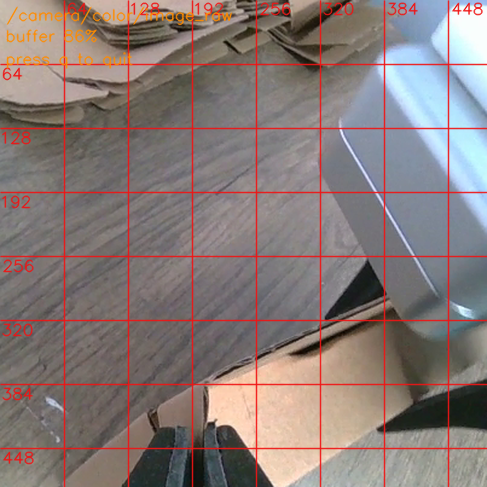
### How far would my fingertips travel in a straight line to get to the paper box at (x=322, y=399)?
2.1 inches.

